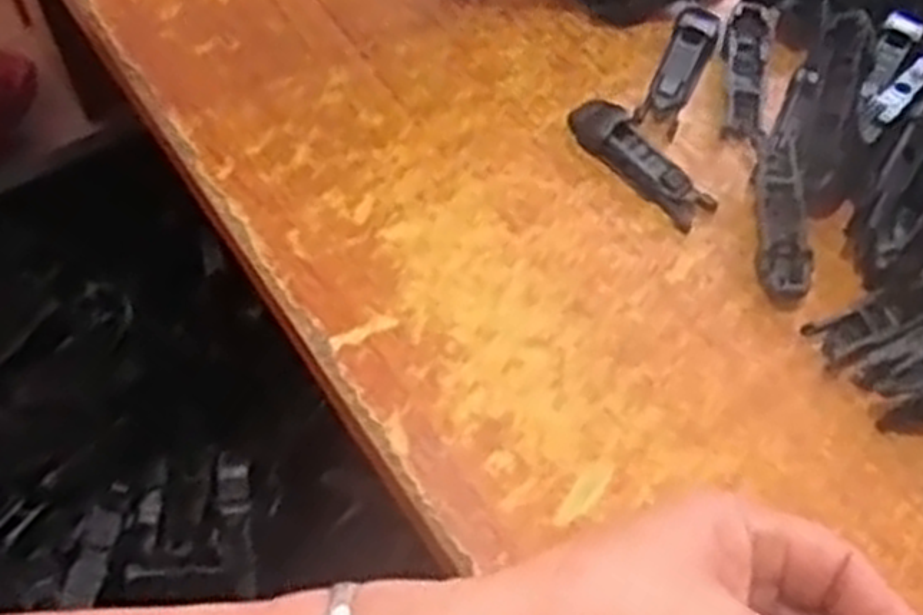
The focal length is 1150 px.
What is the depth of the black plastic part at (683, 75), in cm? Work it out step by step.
Endpoints: (707, 9), (648, 138)
True size ≈ 6.3 cm
Size in the image = √((707 - 648)² + (138 - 9)²) = 142 px
Depth = focal length × true size / size in the image = 1150 × 6.3 / 142 = 51.0 cm
